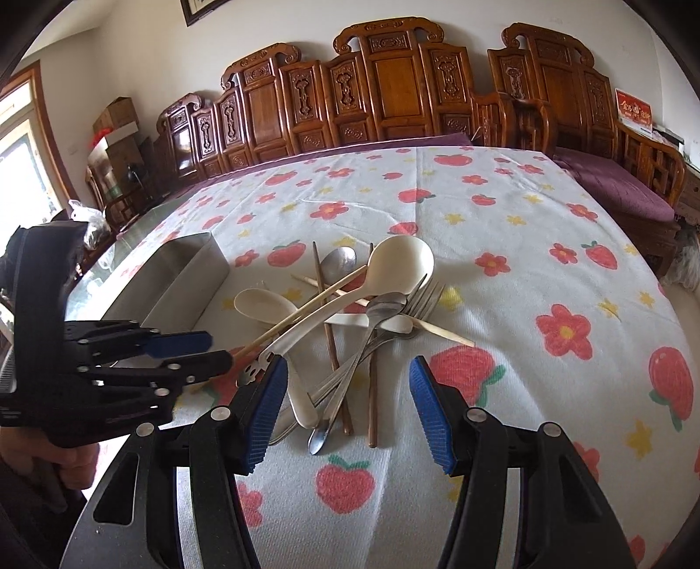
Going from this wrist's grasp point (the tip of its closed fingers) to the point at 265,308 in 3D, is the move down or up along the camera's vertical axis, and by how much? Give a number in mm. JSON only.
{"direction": "up", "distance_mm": 25}

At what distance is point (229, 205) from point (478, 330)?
1.795 ft

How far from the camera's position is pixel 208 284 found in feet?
0.923

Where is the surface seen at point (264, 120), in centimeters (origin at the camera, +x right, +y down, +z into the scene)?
(-45.4, -94.1, 118.0)

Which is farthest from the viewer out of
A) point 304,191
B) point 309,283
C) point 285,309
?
point 304,191

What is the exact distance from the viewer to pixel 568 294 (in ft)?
0.605

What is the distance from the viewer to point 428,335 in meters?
0.195

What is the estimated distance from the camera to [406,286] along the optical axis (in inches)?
8.92

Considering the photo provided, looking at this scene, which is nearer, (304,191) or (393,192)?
(393,192)

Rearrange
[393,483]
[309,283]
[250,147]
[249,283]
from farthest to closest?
[250,147] → [249,283] → [309,283] → [393,483]

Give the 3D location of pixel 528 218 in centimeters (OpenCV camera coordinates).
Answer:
(22.7, -9.7, 27.6)

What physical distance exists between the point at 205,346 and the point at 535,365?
0.828 feet

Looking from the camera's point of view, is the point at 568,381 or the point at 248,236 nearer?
the point at 568,381

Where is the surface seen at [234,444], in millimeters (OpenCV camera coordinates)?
(-34, 45, 67)

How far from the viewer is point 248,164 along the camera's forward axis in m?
1.343

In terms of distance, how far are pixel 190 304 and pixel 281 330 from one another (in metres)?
0.122

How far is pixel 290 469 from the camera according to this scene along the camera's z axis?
0.464ft

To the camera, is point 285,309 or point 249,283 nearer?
point 285,309

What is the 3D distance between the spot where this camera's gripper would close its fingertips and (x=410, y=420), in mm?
60

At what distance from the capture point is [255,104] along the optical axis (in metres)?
1.134

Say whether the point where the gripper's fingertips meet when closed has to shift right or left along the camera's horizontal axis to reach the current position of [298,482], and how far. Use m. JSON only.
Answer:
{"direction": "left", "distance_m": 0.032}

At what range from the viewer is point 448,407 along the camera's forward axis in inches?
3.38

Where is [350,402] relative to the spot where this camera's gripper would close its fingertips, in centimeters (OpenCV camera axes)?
(0.0, 3.5, 4.1)

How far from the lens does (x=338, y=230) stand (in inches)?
13.17

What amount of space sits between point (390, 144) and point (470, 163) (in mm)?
697

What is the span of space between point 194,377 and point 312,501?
0.105 m

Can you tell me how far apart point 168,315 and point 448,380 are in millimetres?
256
